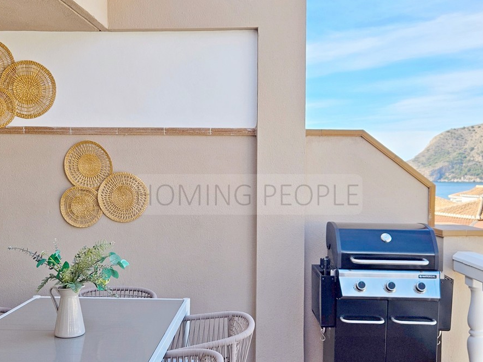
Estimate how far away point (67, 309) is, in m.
2.363
